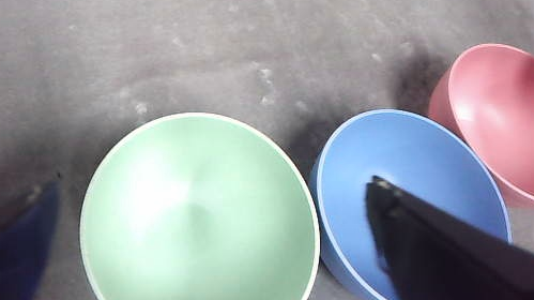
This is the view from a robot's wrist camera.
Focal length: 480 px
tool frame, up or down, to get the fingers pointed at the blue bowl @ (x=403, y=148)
down

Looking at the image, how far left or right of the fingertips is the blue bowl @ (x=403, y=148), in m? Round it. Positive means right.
+0.16

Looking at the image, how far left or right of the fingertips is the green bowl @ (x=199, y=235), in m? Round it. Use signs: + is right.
-0.01

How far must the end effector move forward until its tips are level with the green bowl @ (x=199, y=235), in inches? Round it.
8

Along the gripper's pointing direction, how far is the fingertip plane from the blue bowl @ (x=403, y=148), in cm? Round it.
25

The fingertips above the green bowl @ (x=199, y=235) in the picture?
yes

